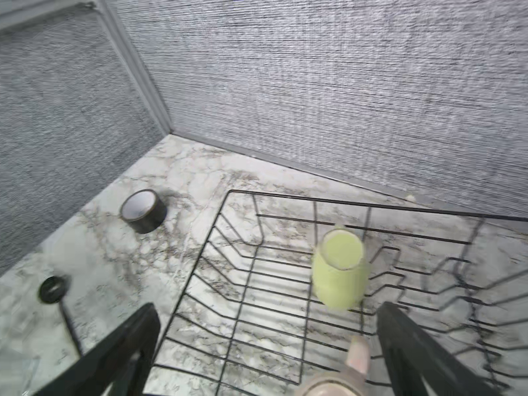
Query: Suppose the image is mirrored so that its top and bottom trade places. Is the dish rack at (481, 281) then on the left or right side?
Result: right
Query: Which of the gripper's sides, right or left, faces the light green mug from the wrist camera's view?
Result: right
